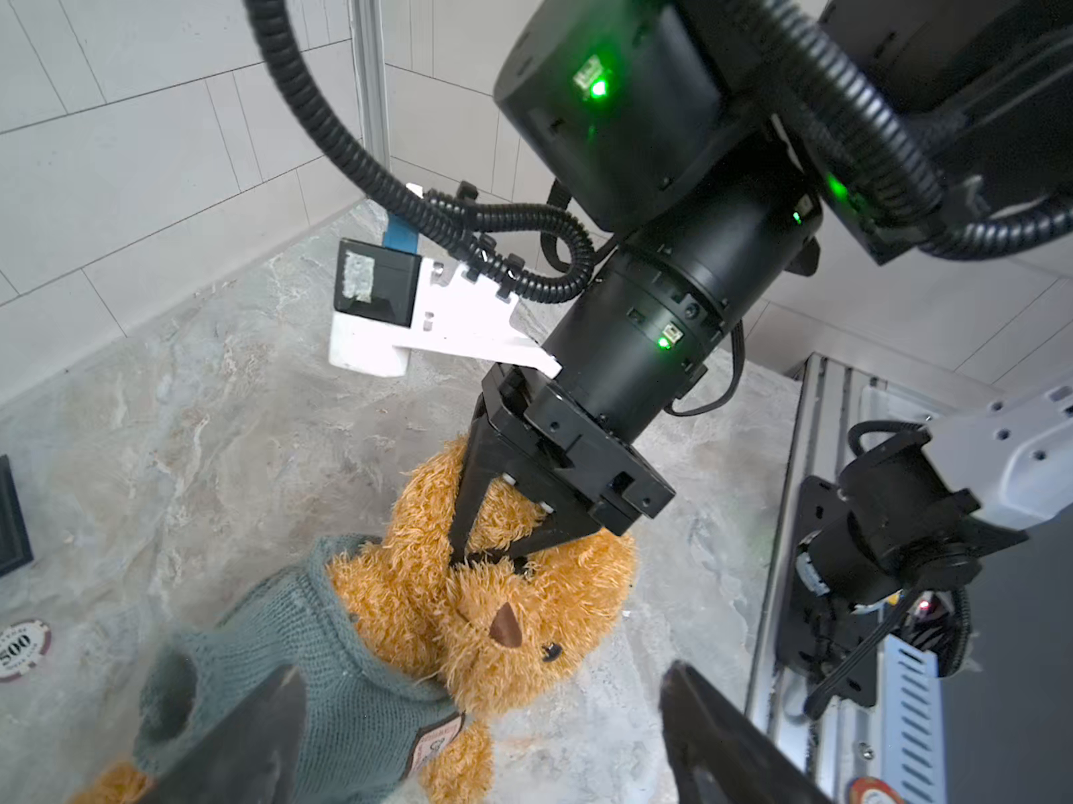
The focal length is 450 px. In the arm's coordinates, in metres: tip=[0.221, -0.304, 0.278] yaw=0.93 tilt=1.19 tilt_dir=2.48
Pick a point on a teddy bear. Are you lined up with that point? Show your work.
Teddy bear: at (424, 646)
Where the gripper would land if lowered vertically: (450, 801)
Offset right in the image ≈ -0.016 m
Offset up in the image ≈ 0.042 m
Image right, in the arm's axes = (cos(yaw), sin(yaw)) = (cos(0.93), sin(0.93)) = (0.598, 0.802)
Image up, in the arm's axes = (-sin(yaw), cos(yaw)) = (-0.802, 0.598)
Move = offset right × image right + offset up × image up = -0.016 × (0.598, 0.802) + 0.042 × (-0.802, 0.598) = (-0.043, 0.012) m
New position = tip + move = (0.221, -0.304) + (-0.043, 0.012) = (0.178, -0.292) m
Distance to move = √((-0.043)² + 0.012²) = 0.045 m
Lined up (within 0.02 m)? 0.045 ≥ 0.02, so no
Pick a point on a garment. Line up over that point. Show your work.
Garment: at (384, 718)
Where the gripper would land if lowered vertically: (450, 801)
Offset right in the image ≈ -0.031 m
Offset up in the image ≈ 0.014 m
Image right, in the arm's axes = (cos(yaw), sin(yaw)) = (cos(0.93), sin(0.93)) = (0.598, 0.802)
Image up, in the arm's axes = (-sin(yaw), cos(yaw)) = (-0.802, 0.598)
Move = offset right × image right + offset up × image up = -0.031 × (0.598, 0.802) + 0.014 × (-0.802, 0.598) = (-0.030, -0.016) m
New position = tip + move = (0.221, -0.304) + (-0.030, -0.016) = (0.191, -0.320) m
Distance to move = √((-0.030)² + (-0.016)²) = 0.034 m
Already lined up (within 0.02 m)? 0.034 ≥ 0.02, so no
